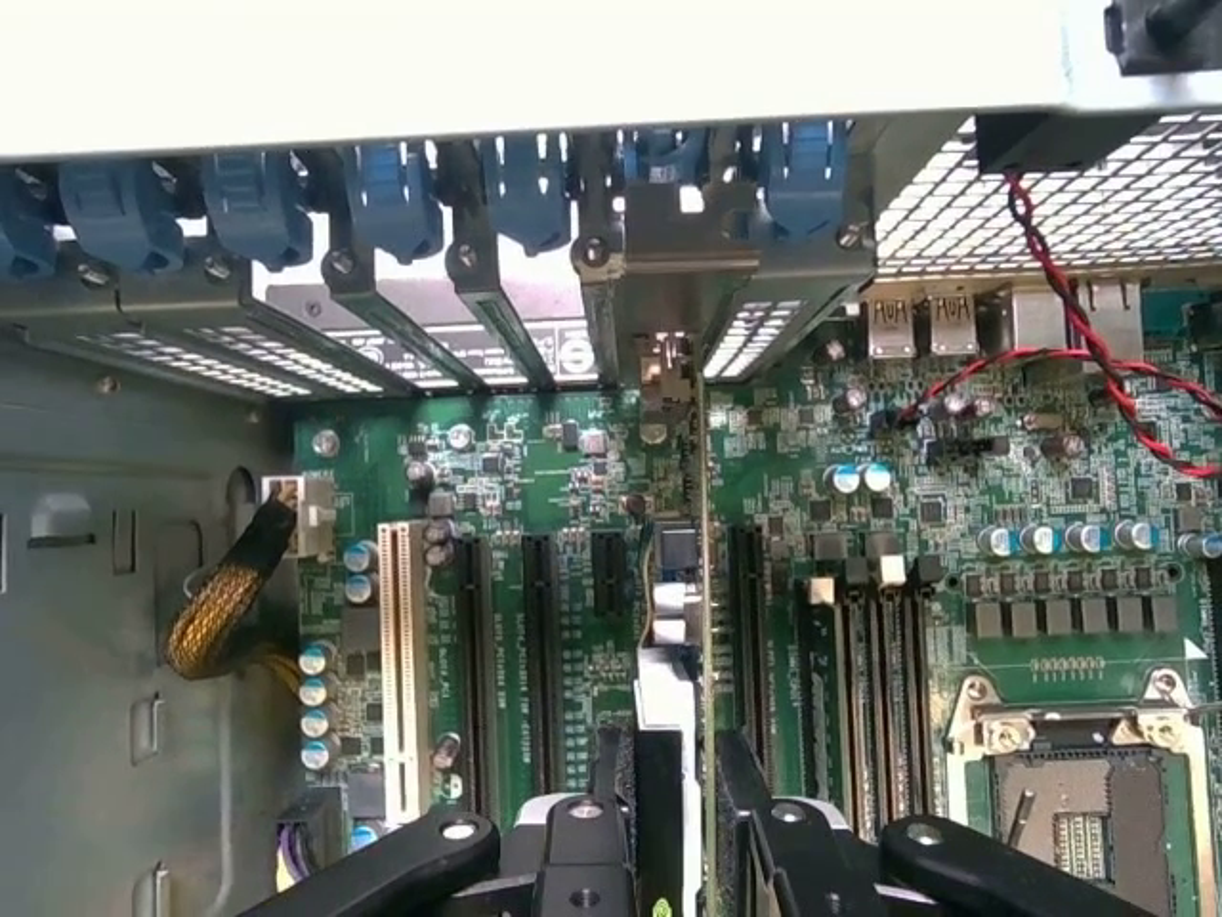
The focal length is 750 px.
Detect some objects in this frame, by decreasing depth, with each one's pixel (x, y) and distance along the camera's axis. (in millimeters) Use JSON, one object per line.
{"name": "green computer motherboard", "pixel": [993, 612], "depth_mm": 220}
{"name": "blue plastic clip", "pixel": [652, 155], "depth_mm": 115}
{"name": "blue plastic clip", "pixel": [527, 205], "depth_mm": 110}
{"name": "blue plastic clip", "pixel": [394, 207], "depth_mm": 109}
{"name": "blue plastic clip", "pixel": [254, 201], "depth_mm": 108}
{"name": "blue plastic clip", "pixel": [121, 213], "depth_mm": 107}
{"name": "blue plastic clip", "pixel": [802, 165], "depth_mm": 105}

